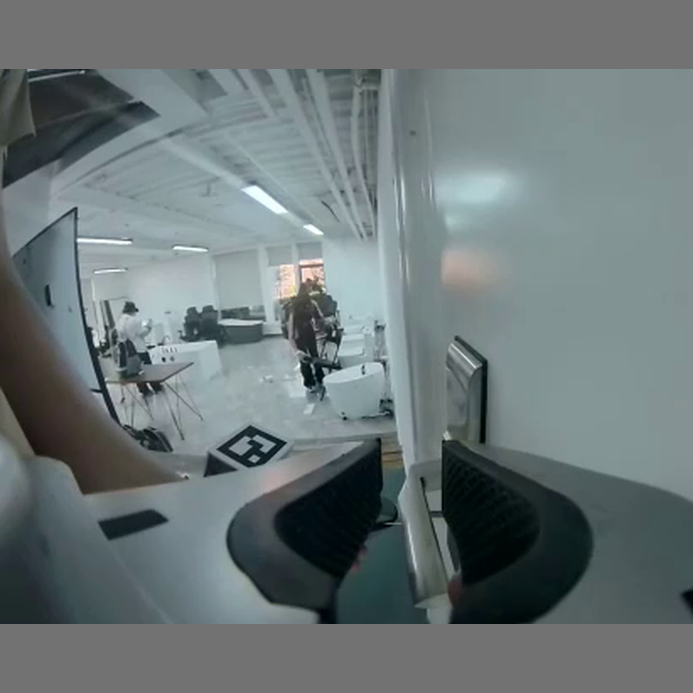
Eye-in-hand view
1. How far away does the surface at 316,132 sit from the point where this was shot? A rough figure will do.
57 inches or so.
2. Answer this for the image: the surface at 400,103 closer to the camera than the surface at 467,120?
No.
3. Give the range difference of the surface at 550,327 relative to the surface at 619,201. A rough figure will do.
My estimate is 2 inches.
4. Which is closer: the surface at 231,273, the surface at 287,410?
The surface at 287,410 is nearer.
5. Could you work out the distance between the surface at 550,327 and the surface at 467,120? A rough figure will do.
My estimate is 6 inches.
